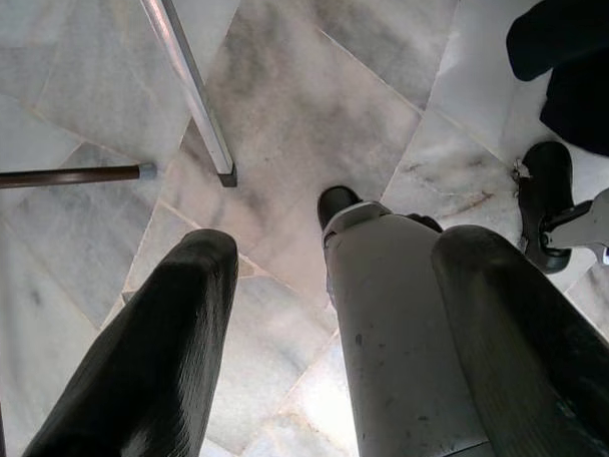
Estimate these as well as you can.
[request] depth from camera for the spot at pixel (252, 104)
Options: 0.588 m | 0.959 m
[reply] 0.588 m
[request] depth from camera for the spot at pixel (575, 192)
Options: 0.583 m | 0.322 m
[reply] 0.583 m
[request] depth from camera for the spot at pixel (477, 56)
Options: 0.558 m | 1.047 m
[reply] 0.558 m
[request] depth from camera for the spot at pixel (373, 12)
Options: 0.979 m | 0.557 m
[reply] 0.557 m
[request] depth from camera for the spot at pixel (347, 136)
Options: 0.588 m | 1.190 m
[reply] 0.588 m
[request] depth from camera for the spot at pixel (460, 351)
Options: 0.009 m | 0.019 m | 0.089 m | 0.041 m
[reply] 0.089 m
